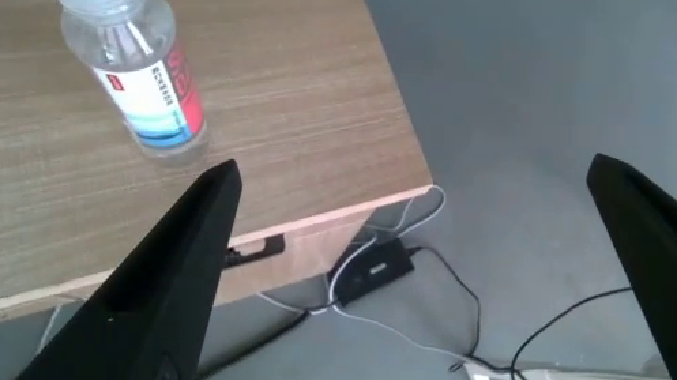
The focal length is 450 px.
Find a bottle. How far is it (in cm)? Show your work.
Location: (116, 18)
Edges: (94, 73), (173, 17)
Span in pixels = √((173 - 94)² + (73 - 17)²) = 97 px
Actual span ≈ 5.5 cm
Depth = focal length × actual span / span in pixels = 450 × 5.5 / 97 = 25.5 cm
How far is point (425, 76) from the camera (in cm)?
135.6
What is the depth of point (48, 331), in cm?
83.6
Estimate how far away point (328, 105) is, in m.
0.43
